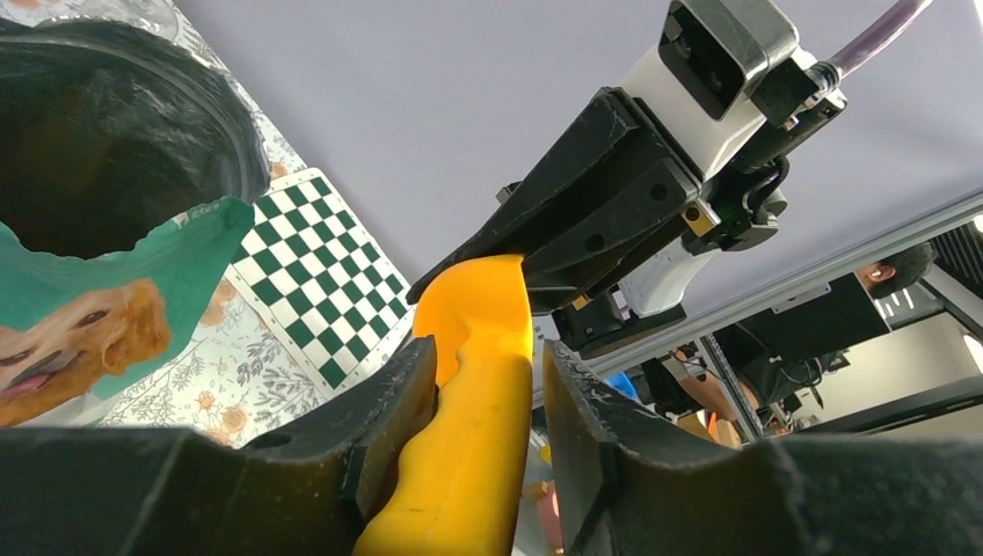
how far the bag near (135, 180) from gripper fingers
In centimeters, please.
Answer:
27.4 centimeters.
